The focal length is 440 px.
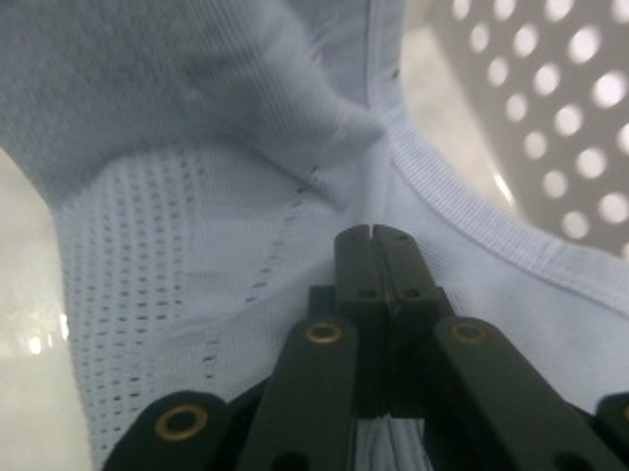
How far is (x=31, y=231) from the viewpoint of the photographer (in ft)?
0.450

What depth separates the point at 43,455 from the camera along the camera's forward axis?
0.397 feet

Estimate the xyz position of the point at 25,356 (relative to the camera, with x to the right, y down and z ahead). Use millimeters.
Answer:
(-83, 35, 127)

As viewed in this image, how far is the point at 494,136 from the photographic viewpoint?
16.3 cm

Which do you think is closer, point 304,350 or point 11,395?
point 304,350

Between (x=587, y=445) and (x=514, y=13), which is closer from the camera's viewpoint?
(x=587, y=445)

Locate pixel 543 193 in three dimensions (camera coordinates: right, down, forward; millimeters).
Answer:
(79, -15, 149)

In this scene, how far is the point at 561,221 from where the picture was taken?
14.5 centimetres

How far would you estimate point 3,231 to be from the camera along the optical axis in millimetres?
136

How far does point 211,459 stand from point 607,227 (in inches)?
4.86

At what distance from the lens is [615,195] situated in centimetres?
12.4

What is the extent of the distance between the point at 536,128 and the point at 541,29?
0.100 ft

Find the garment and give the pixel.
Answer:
[203,197]

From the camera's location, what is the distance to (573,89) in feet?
0.418

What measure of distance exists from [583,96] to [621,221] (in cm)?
3.8

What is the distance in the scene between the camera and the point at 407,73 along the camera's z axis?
173mm

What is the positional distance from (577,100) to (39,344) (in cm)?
17.3

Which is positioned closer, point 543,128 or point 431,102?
point 543,128
